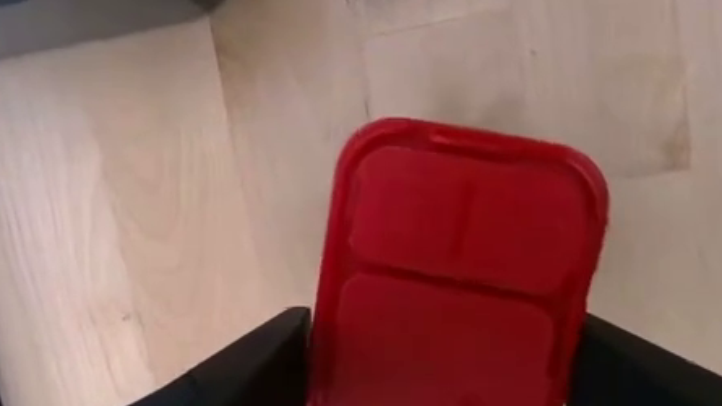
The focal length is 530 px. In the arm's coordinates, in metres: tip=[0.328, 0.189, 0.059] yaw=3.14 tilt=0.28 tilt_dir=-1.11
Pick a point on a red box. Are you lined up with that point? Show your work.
Red box: pixel (453, 302)
Going straight down, the gripper lands at: (437, 334)
Gap right in the image ≈ 0.003 m
Gap up in the image ≈ 0.011 m
Image right, in the arm's axes = (cos(yaw), sin(yaw)) = (cos(3.14), sin(3.14)) = (-1.000, 0.002)
Image up, in the arm's axes = (-sin(yaw), cos(yaw)) = (-0.002, -1.000)
Move = gap right × image right + gap up × image up = 0.003 × (-1.000, 0.002) + 0.011 × (-0.002, -1.000) = (-0.003, -0.011) m
Target = tip + move = (0.328, 0.189) + (-0.003, -0.011) = (0.325, 0.178) m
Distance to move = √((-0.003)² + (-0.011)²) = 0.011 m
Lined up (within 0.02 m)? 0.011 < 0.02, so yes
